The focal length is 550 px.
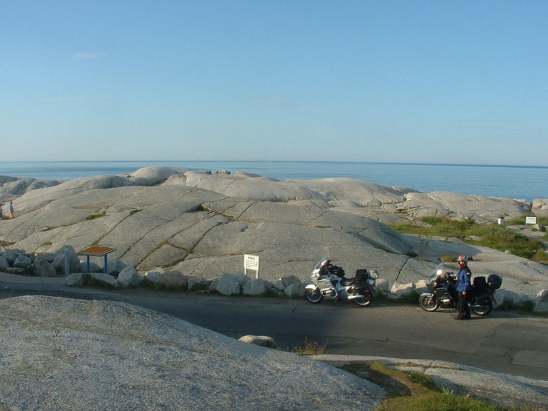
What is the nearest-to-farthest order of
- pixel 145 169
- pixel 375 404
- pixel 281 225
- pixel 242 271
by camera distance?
1. pixel 375 404
2. pixel 242 271
3. pixel 281 225
4. pixel 145 169

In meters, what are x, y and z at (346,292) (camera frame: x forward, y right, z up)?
(14.20, 1.88, -2.27)

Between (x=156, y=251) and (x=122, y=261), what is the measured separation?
4.58 ft

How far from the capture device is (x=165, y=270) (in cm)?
2038

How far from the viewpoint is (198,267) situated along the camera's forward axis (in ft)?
65.0

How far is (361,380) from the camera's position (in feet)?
23.1

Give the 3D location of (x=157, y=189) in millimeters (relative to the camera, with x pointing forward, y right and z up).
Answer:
(29219, -6242, 857)

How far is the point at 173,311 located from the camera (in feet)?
44.2

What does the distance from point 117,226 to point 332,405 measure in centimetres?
1942

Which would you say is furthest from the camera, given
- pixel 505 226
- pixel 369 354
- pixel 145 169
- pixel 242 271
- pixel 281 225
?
pixel 145 169

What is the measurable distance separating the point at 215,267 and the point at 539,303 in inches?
416

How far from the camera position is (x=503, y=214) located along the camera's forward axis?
5622 centimetres

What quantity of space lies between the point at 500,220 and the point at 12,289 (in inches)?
1492

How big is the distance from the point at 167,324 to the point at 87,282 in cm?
927

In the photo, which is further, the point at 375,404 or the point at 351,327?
the point at 351,327

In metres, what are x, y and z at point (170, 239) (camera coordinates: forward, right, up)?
(22.58, -4.28, -1.39)

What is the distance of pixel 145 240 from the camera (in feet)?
74.3

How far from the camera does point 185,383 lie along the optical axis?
5977mm

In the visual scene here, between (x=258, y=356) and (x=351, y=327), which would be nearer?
(x=258, y=356)

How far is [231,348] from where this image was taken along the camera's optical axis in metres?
7.54

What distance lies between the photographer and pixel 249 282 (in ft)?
49.3

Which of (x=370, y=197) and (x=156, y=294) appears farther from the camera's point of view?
(x=370, y=197)

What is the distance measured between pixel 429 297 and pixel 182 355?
8476 millimetres
